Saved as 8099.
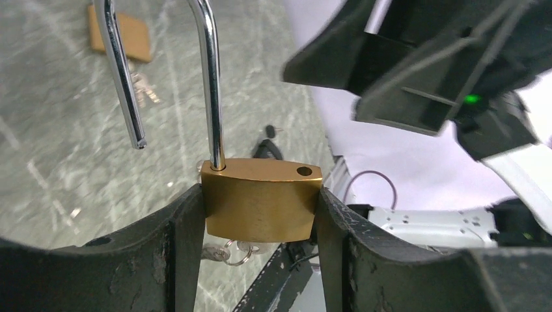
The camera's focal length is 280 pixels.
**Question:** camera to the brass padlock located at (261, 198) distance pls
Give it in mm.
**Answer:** 128 millimetres.

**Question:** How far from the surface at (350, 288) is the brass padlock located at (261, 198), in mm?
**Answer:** 61 millimetres.

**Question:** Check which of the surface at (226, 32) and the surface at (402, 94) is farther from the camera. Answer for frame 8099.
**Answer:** The surface at (226, 32).

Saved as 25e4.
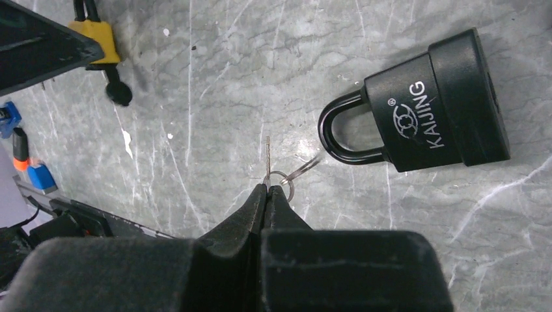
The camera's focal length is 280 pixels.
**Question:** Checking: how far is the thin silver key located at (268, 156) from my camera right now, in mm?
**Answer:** 216 millimetres.

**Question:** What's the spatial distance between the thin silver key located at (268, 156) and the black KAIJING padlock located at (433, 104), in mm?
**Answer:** 124 millimetres.

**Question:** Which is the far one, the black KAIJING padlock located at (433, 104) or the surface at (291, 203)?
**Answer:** The surface at (291, 203).

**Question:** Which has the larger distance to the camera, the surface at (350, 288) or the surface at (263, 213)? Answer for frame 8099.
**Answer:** The surface at (263, 213).

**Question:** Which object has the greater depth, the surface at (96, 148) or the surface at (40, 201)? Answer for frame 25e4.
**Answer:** The surface at (40, 201).

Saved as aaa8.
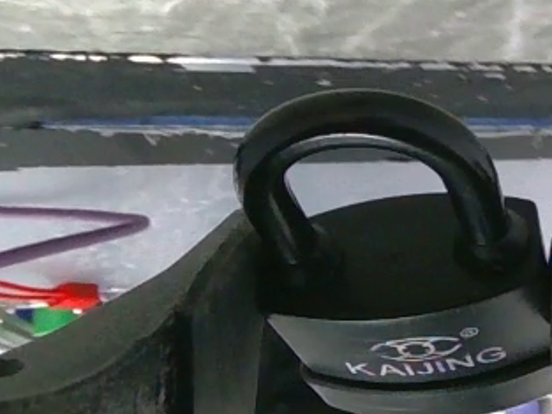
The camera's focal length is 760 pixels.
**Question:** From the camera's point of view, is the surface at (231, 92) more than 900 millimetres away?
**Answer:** No.

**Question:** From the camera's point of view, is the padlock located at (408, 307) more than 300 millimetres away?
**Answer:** No.

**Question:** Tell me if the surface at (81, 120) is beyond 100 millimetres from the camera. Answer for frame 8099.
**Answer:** Yes.

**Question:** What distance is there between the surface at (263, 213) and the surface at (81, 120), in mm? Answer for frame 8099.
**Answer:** 271 millimetres.

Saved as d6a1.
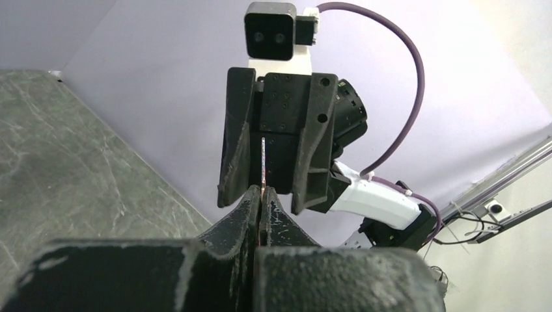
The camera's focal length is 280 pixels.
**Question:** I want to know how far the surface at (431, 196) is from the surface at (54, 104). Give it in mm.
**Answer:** 997 millimetres.

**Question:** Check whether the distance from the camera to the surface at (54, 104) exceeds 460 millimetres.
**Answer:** Yes.

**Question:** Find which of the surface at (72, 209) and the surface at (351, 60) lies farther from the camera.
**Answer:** The surface at (351, 60).

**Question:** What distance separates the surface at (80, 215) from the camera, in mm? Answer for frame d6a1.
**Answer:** 495 millimetres.

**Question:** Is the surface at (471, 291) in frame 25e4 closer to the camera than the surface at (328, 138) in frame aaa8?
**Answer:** No.

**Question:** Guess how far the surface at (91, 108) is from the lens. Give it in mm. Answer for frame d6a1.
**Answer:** 772 millimetres.

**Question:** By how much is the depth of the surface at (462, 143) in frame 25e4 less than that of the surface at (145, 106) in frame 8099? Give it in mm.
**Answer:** 238 millimetres.

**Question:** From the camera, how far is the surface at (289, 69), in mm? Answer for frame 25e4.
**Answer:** 181 millimetres.

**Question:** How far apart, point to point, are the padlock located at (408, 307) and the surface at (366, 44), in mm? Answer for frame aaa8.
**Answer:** 191 millimetres.

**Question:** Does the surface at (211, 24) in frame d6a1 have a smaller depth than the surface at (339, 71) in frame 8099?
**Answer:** No.

